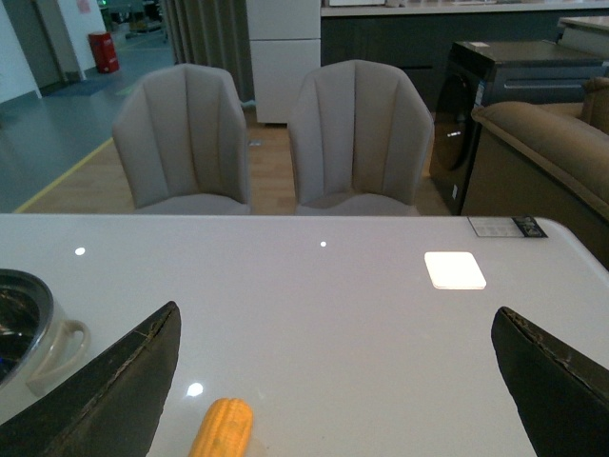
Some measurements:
A string stretched from the surface at 326,416 to the surface at 325,400 would measure 2.1 centimetres.
Straight-line distance, the surface at 232,333 to the surface at 346,380: 17.6 centimetres.
The estimated depth of the surface at 312,122 from the camera is 119.5 centimetres.
